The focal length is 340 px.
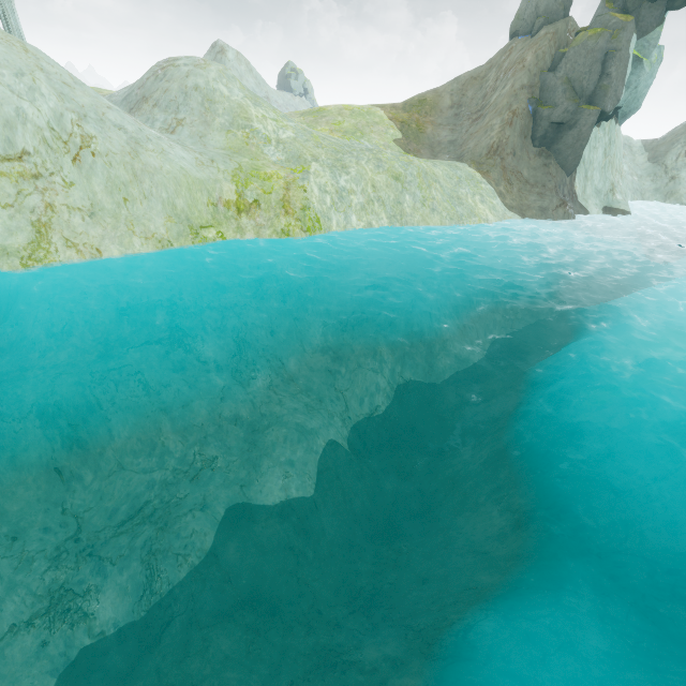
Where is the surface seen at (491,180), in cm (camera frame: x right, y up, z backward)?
(1269, 1388, -2931)

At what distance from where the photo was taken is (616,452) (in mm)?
10211

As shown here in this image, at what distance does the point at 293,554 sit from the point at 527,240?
28150 millimetres

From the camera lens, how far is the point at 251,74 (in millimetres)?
60062

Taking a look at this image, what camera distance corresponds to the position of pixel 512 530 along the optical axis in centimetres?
1085

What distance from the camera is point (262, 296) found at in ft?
55.0

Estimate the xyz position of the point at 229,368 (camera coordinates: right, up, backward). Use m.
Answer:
(-4.75, -1.06, -14.42)

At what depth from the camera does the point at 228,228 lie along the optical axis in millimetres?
17625

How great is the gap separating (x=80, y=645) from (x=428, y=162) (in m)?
31.3

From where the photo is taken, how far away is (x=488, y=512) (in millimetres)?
12211

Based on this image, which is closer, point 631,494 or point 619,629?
point 619,629

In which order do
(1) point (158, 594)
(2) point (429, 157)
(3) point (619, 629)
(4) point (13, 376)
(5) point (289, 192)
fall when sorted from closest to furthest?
1. (3) point (619, 629)
2. (1) point (158, 594)
3. (4) point (13, 376)
4. (5) point (289, 192)
5. (2) point (429, 157)

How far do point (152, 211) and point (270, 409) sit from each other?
34.8ft

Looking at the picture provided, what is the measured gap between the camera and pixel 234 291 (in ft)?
53.0

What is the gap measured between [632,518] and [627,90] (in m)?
38.4

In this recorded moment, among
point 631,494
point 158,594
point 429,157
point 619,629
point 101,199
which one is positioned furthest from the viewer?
point 429,157

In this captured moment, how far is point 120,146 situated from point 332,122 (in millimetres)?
22815

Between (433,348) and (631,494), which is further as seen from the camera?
(433,348)

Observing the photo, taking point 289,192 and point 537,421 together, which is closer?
point 537,421

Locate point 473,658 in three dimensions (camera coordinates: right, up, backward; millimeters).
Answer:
(2639, -6395, -6949)

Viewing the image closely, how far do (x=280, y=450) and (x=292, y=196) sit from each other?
13.9 metres

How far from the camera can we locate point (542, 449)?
38.9 ft

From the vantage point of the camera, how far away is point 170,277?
1491 centimetres
